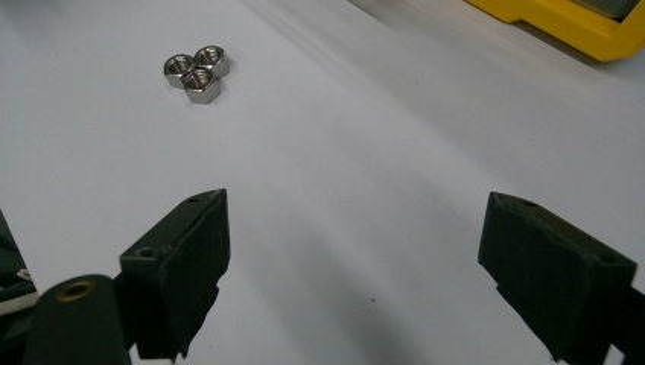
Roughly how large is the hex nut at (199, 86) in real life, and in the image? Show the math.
Real size ≈ 2.0 cm
Edge pixels: (188, 93), (214, 78)
Apparent size = √((214 - 188)² + (93 - 78)²) = 30 px
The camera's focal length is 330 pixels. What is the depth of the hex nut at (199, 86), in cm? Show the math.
Distance = focal length · real size / apparent size = 330 · 2.0 / 30 = 22.0 cm
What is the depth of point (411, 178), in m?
0.187
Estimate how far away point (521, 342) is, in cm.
14.6
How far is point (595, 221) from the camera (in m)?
0.168
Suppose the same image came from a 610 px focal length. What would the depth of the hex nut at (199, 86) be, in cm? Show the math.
Distance = focal length · real size / apparent size = 610 · 2.0 / 30 = 40.7 cm
